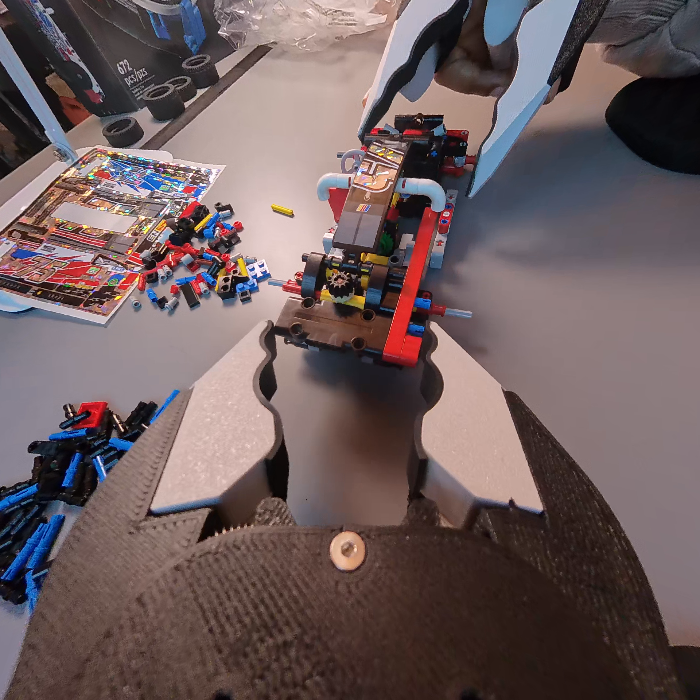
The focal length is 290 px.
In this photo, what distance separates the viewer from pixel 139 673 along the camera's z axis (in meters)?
0.038

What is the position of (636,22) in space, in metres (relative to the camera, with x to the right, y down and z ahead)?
(0.205, -0.235, 0.211)

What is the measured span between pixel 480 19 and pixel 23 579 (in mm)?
431

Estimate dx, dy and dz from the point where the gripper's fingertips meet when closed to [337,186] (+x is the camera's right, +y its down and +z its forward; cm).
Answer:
(-0.8, -8.4, 2.5)

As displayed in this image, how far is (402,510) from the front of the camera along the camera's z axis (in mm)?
145

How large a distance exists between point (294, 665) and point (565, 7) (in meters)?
0.281

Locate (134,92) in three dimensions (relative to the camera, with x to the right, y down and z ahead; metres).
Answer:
(-0.287, -0.344, 0.391)

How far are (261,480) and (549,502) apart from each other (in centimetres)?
6.3

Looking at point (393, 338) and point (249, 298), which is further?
point (249, 298)

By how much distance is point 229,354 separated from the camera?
0.349 feet

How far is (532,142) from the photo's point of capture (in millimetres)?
267

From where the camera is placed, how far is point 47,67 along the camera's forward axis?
4.652 feet

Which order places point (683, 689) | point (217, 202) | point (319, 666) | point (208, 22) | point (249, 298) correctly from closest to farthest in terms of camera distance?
point (319, 666) → point (683, 689) → point (249, 298) → point (217, 202) → point (208, 22)

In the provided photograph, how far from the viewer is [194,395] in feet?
0.288

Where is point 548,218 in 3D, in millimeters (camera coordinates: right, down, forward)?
(150, -100, 222)

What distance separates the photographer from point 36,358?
219mm

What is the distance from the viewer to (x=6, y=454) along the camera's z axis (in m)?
0.184

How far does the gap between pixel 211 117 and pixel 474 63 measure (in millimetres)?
312

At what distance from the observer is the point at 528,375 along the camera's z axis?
0.552ft

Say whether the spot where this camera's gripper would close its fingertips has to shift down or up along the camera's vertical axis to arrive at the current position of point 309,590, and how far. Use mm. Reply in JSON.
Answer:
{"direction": "down", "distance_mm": 52}

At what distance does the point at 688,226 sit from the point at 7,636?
458 mm

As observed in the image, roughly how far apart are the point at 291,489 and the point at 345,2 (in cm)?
56.7

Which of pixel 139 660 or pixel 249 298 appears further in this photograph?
pixel 249 298

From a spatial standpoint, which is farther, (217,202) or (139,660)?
(217,202)

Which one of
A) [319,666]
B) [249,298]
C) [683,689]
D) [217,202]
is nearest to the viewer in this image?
[319,666]

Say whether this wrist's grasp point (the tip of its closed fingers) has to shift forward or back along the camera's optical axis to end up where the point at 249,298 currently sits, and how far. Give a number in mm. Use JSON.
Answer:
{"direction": "forward", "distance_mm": 67}

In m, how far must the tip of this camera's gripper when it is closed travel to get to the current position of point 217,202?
0.224
